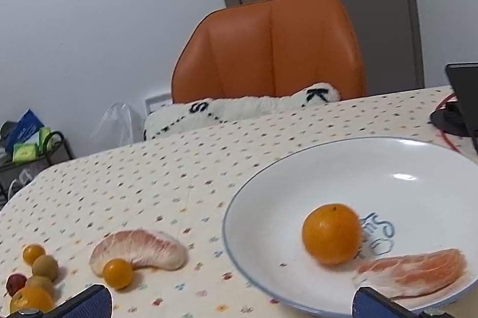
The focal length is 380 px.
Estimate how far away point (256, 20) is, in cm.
82.2
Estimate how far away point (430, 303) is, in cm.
17.1
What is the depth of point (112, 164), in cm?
53.6
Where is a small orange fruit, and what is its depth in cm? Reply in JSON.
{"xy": [330, 232], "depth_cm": 23.6}
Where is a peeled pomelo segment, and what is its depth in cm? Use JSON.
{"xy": [409, 276], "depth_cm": 19.6}
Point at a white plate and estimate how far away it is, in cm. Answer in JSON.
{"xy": [417, 196], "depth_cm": 28.1}
